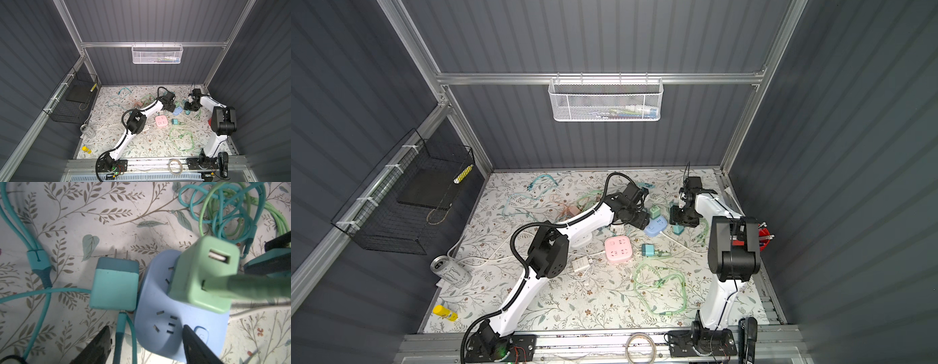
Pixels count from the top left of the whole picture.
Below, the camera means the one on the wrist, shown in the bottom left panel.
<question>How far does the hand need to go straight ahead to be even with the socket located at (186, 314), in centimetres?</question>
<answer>Projected onto the approach axis, the distance from the fingertips to the socket located at (186, 314) comes to 1.1 cm.</answer>
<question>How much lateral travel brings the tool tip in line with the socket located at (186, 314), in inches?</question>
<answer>Centering the tool tip on the socket located at (186, 314) calls for a sideways translation of 1.6 in right.</answer>
